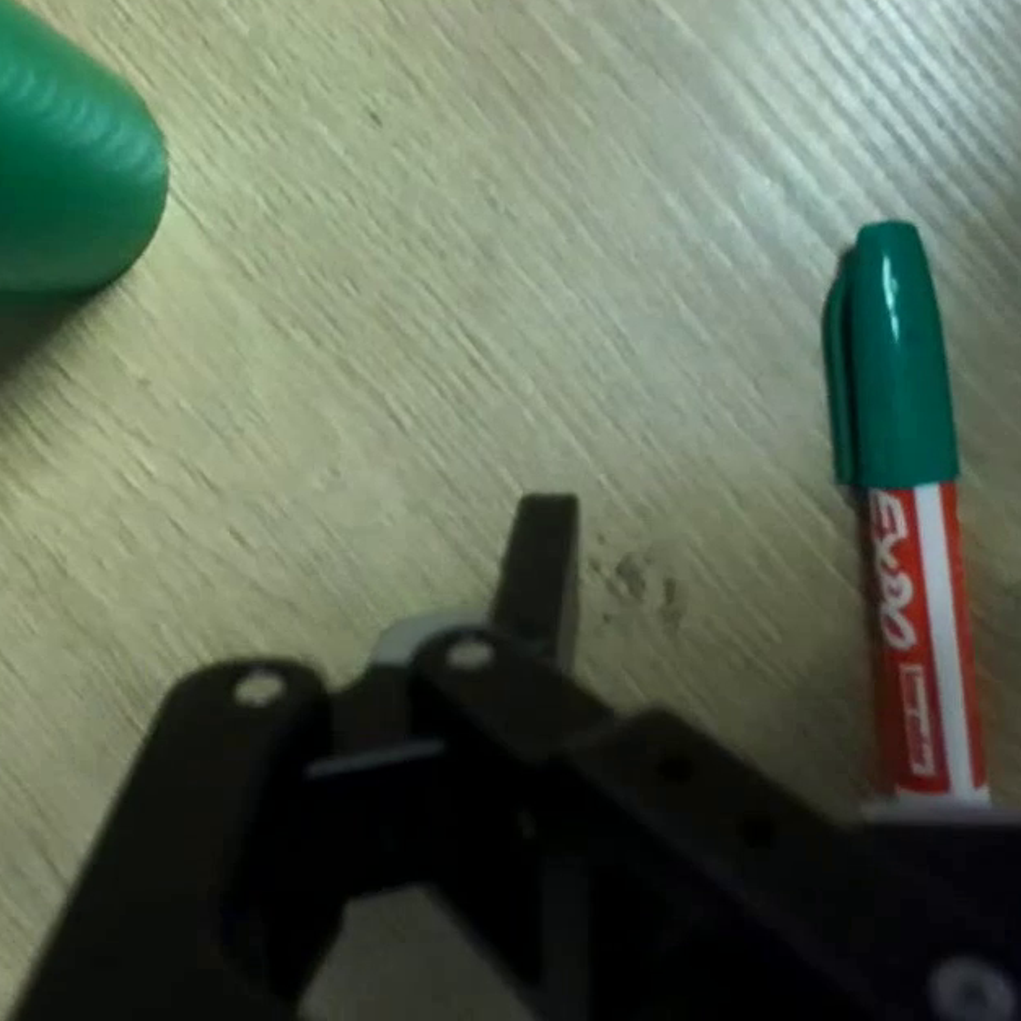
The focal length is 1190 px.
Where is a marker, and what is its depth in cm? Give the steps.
Pixel: (881, 331)
Edge pixels: (868, 227), (937, 796)
Size in the image = √((937 - 868)² + (796 - 227)²) = 573 px
Actual size ≈ 11.1 cm
Depth = focal length · actual size / size in the image = 1190 · 11.1 / 573 = 23.1 cm
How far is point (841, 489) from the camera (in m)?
0.25
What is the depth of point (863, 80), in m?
0.25
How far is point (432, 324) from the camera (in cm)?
25.1
